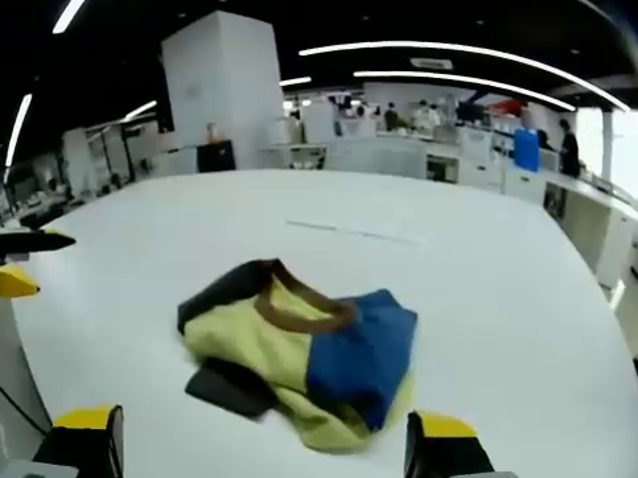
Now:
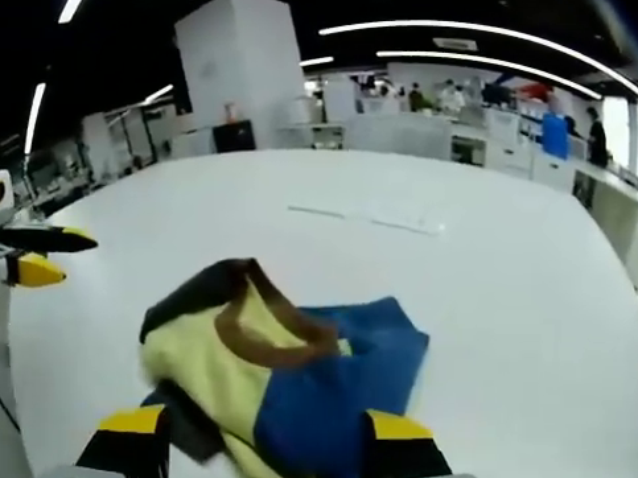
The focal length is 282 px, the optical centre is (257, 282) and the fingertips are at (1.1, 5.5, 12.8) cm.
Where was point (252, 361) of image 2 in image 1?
[294, 330]
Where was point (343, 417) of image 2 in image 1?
[371, 362]
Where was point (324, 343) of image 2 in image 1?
[346, 314]
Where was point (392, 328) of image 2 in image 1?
[389, 306]
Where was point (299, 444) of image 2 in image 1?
[341, 385]
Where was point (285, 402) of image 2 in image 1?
[326, 356]
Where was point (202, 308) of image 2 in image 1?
[232, 300]
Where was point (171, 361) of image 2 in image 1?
[220, 338]
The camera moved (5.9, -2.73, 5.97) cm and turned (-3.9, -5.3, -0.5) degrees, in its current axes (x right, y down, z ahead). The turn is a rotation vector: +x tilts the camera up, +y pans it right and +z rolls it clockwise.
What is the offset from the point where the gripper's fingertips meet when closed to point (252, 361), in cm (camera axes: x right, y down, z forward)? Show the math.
Match in image 1: (294, 330)
Lens distortion: small
Without the rotation = (294, 330) rotated by (3.9, 5.3, 0.5) degrees = (320, 311)
Disparity in x = 320 - 252 = 68 px
Pixels from centre = 320 - 257 = 63 px
Depth = (focal length × move right - pixels from centre × move ahead) / disparity = (282 × 5.9 - 63 × 5.97) / 68 = (1663.8 - 376.11) / 68 = 1287.69 / 68 = 18.9 cm
Right of the camera = (x - centre x) × depth / focal length = (252 - 257) × 18.9 / 282 = -0.3 cm
Down from the camera = (y - centre y) × depth / focal length = (361 - 282) × 18.9 / 282 = 5.3 cm
Offset = (right, down, depth) - fingertips = (-0.3, 5.3, 18.9) - (1.1, 5.5, 12.8) = (-1.4, -0.2, 6.1) cm
If I closed now, would that point be between the fingertips? no
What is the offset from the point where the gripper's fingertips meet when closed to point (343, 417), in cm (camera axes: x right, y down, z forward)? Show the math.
Match in image 1: (371, 362)
Lens distortion: too large to triangulate
Depth by eye ≈ 13.7 cm
Right of the camera ≈ 4.7 cm
Down from the camera ≈ 7.4 cm
Offset = (right, down, depth) - fingertips = (4.7, 7.4, 13.7) - (1.1, 5.5, 12.8) = (3.6, 1.9, 0.9) cm
If I closed now, would that point be between the fingertips? no
